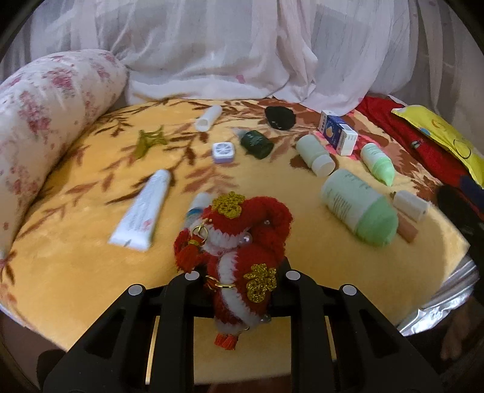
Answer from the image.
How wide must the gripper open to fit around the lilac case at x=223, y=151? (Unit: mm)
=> Around 34 millimeters, I'd say.
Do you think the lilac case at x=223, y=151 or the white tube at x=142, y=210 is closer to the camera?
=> I'd say the white tube.
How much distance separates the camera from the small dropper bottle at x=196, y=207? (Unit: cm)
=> About 15.8 centimeters.
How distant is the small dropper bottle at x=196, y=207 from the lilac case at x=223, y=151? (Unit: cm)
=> I'd say 13.4 centimeters.
